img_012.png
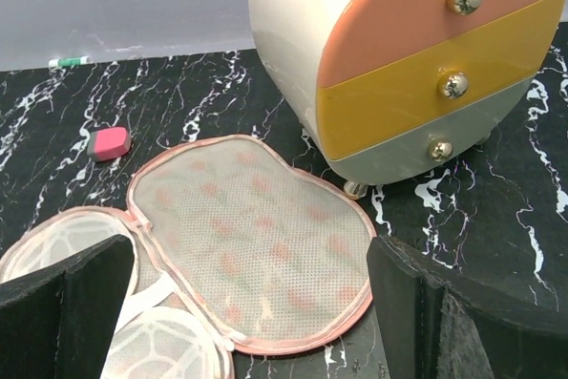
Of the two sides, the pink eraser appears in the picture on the left.
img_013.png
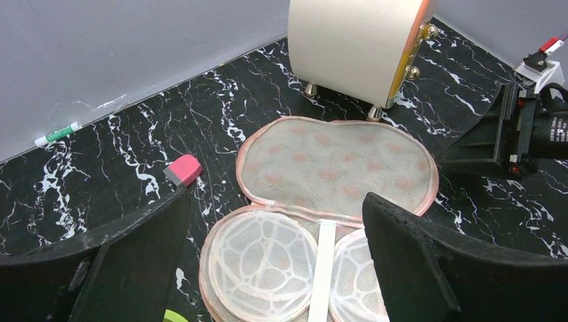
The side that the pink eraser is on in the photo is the left.
